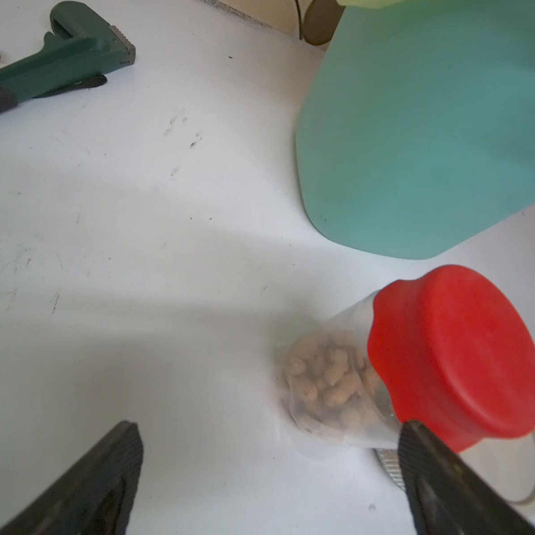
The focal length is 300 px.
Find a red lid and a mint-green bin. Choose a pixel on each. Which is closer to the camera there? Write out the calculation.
Red lid: pixel (451, 351), depth ≈ 10.9 cm
Mint-green bin: pixel (469, 103), depth ≈ 15.9 cm
Depths: 10.9 < 15.9
Closer to the camera: red lid
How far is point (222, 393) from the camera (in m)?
0.193
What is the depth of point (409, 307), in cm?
12.2
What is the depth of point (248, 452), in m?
0.184
